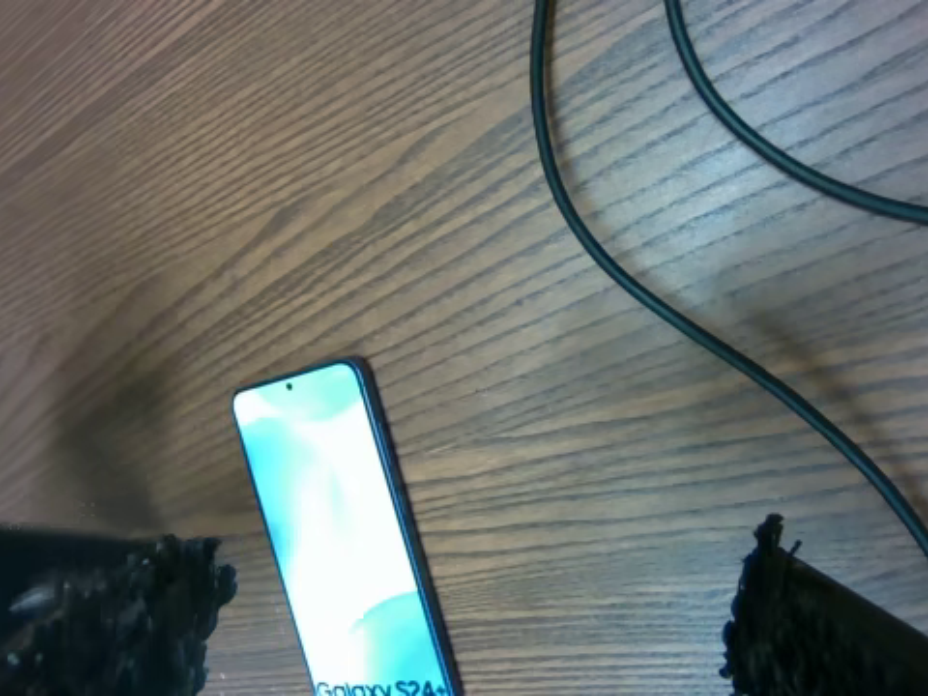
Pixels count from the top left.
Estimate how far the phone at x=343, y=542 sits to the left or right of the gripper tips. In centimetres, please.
Left 6.1 cm.
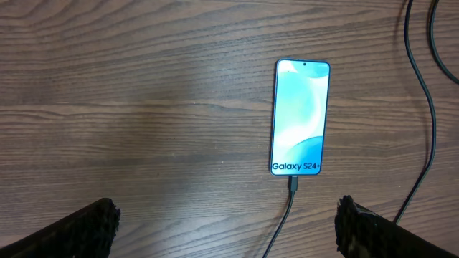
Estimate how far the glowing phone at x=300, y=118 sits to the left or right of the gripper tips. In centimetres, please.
Right 9.5 cm.
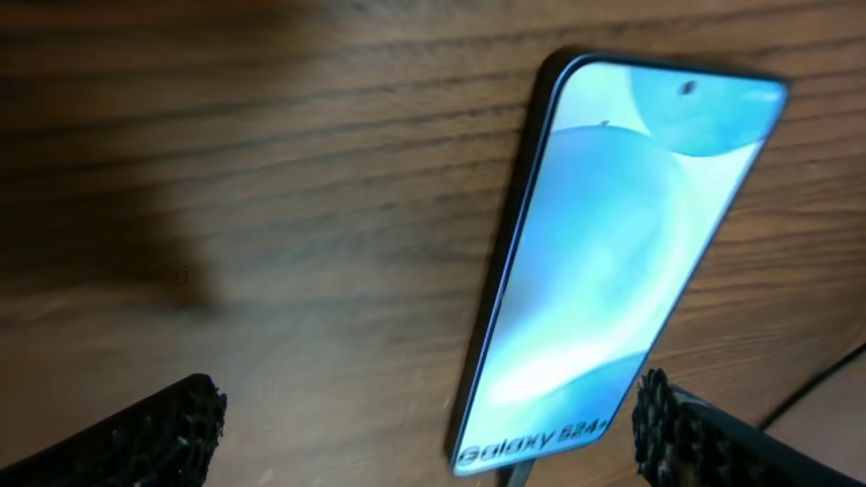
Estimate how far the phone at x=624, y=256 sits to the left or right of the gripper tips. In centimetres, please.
Right 5.9 cm.
